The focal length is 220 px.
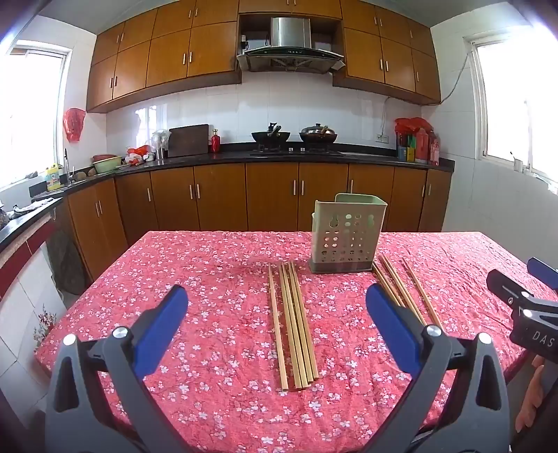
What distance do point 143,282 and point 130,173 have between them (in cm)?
150.1

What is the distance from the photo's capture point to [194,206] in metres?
1.55

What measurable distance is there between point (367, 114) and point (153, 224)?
2299mm

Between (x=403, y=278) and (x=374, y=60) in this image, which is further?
(x=374, y=60)

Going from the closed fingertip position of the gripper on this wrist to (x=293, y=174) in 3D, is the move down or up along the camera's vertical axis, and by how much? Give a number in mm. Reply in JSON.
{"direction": "up", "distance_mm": 417}

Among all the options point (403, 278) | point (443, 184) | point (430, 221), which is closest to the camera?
point (403, 278)

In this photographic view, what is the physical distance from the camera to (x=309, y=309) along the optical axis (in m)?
0.32

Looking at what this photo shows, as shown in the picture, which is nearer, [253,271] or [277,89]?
[253,271]

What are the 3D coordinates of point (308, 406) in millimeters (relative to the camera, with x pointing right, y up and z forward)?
(32, -190, 167)

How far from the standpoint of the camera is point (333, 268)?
0.41 m

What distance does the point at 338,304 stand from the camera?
1.061 feet

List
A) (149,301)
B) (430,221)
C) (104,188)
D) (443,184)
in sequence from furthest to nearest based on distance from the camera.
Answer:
(430,221) > (443,184) > (104,188) > (149,301)

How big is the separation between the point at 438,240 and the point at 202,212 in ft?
4.95

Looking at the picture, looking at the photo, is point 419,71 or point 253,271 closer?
point 253,271

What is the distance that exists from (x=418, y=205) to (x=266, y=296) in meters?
1.87

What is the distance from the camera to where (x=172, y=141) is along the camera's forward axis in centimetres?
179.6

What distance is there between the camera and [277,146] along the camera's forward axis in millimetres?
1649

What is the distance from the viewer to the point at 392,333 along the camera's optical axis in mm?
76

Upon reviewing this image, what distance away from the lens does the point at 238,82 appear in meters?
1.66

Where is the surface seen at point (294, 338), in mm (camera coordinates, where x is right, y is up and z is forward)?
(21, -147, 258)

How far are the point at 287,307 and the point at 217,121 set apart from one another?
1987mm

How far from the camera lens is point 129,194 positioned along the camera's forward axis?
4.808ft

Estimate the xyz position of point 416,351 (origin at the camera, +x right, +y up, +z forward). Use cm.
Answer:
(5.1, -4.6, 5.7)

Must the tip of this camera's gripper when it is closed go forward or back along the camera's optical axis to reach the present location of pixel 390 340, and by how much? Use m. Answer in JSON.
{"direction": "back", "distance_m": 0.054}

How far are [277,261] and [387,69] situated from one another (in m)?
2.02

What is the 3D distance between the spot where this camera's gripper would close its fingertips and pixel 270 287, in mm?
249

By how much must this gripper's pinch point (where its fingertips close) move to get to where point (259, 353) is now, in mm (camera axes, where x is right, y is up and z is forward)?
(-24, -125, 108)
